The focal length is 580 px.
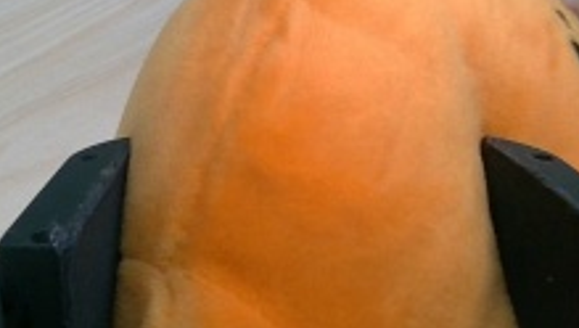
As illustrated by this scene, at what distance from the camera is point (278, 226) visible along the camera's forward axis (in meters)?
0.079

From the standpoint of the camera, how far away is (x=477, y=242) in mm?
86

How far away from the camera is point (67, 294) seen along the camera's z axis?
2.63 inches

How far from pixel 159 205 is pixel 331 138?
27mm

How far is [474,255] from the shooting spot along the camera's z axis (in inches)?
3.37

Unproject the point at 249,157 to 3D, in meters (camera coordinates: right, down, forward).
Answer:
(-0.006, -0.001, 0.080)

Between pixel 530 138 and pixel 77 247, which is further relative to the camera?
pixel 530 138

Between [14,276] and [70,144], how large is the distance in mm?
147

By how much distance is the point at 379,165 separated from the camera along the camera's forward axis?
0.266 ft

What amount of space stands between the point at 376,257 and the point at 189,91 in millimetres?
37

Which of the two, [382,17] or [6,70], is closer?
[382,17]

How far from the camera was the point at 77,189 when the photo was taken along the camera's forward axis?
7.8 centimetres

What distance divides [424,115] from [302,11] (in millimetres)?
23

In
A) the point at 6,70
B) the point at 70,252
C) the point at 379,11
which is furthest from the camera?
the point at 6,70

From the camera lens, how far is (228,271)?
0.261 feet

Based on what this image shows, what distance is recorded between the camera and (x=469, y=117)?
9.0cm

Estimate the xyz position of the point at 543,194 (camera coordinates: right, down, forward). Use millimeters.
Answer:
(34, 4, 81)

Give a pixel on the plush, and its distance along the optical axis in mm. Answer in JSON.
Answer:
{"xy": [331, 207], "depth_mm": 79}
